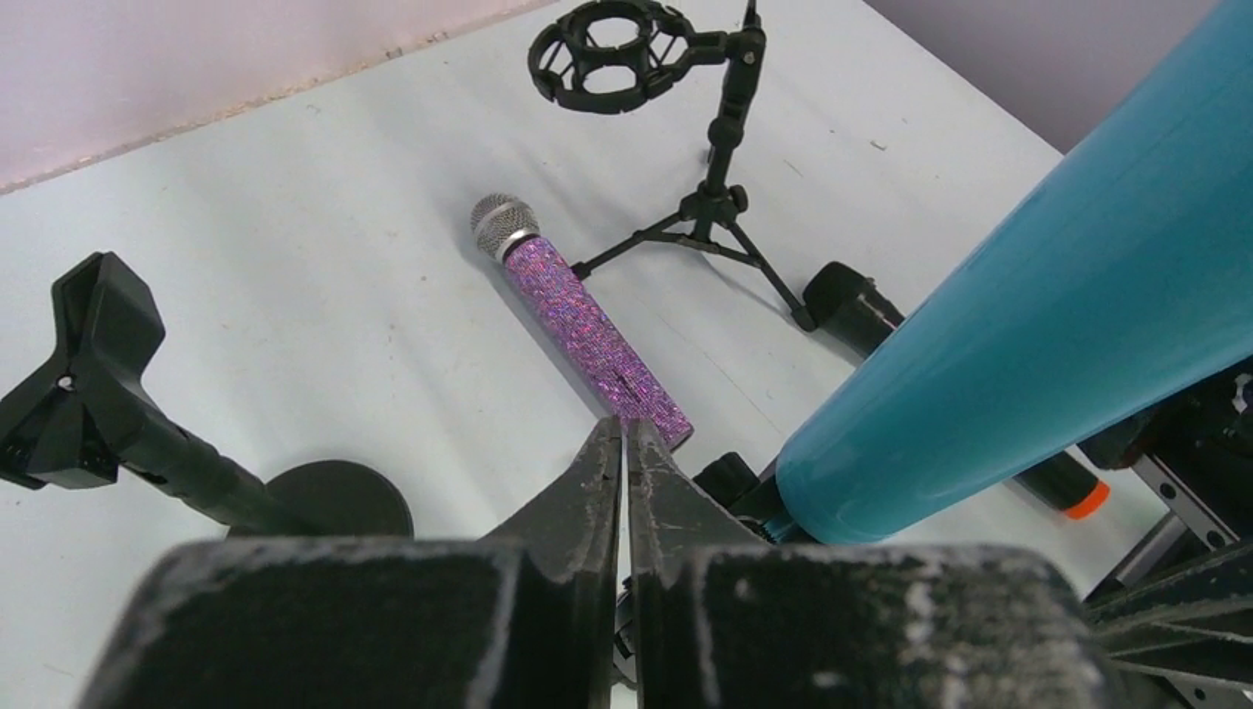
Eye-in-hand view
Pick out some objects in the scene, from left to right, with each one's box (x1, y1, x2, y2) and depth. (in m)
black microphone stand: [0, 254, 412, 536]; 0.197 m
purple glitter microphone: [471, 193, 693, 449]; 0.469 m
black tripod stand: [529, 0, 816, 332]; 0.362 m
teal cylinder: [776, 0, 1253, 544]; 0.082 m
black microphone: [802, 261, 1110, 520]; 0.466 m

